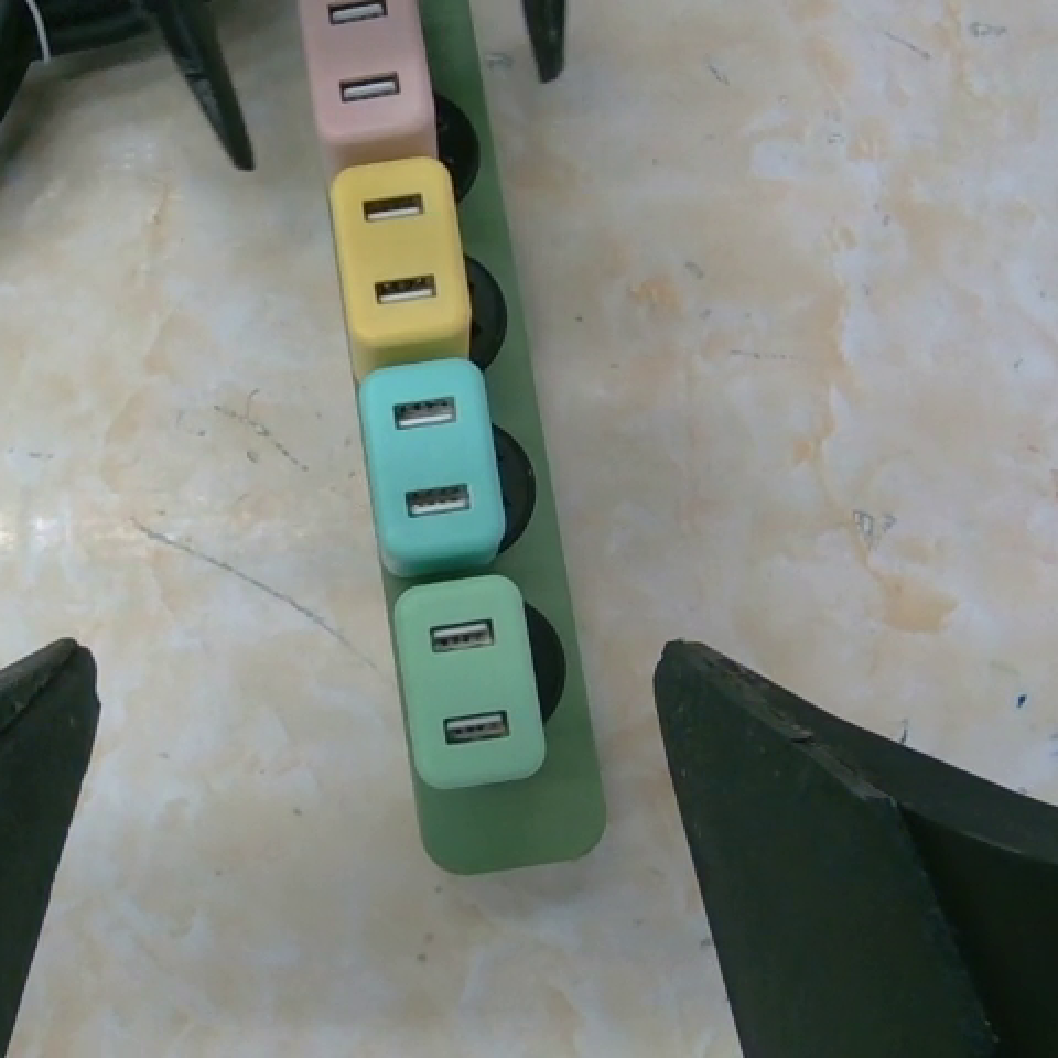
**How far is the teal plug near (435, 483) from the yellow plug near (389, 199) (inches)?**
The vector from the teal plug near (435, 483) to the yellow plug near (389, 199) has a length of 2.4 inches.

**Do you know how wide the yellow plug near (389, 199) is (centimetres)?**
For the yellow plug near (389, 199), the width is 2.5 centimetres.

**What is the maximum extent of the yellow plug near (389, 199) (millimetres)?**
The true length of the yellow plug near (389, 199), not its pixel size, is 42 millimetres.

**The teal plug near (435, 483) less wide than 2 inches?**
yes

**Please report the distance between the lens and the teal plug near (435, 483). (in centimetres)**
The camera is separated from the teal plug near (435, 483) by 19.0 centimetres.

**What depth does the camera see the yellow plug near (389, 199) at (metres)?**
The distance between the lens and the yellow plug near (389, 199) is 0.198 metres.

